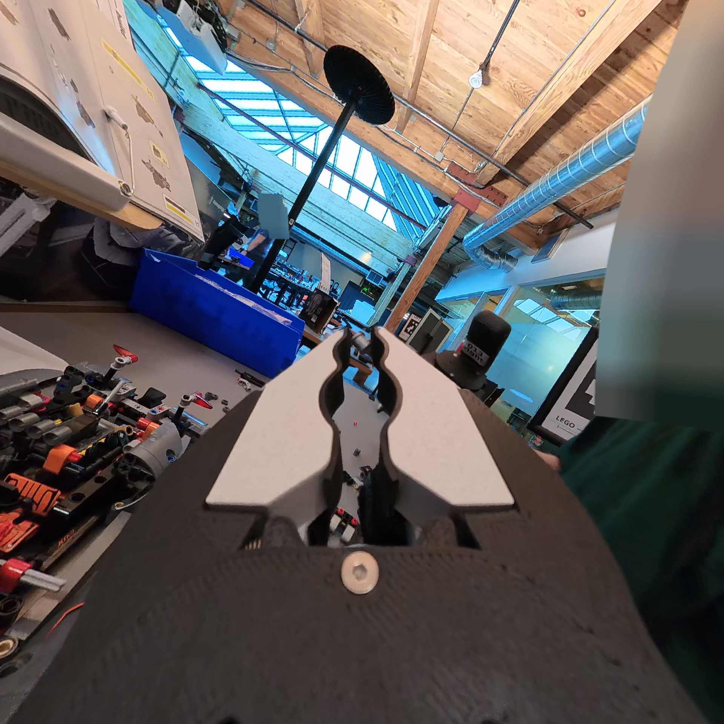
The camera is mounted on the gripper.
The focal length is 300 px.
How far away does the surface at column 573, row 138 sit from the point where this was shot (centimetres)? 300.1 centimetres
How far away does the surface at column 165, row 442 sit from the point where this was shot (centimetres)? 20.6 centimetres
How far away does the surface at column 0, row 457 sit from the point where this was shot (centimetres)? 14.6 centimetres
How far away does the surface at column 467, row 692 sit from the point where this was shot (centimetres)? 3.8 centimetres
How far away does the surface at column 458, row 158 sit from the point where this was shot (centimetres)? 405.7 centimetres
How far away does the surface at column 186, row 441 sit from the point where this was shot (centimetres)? 26.4 centimetres
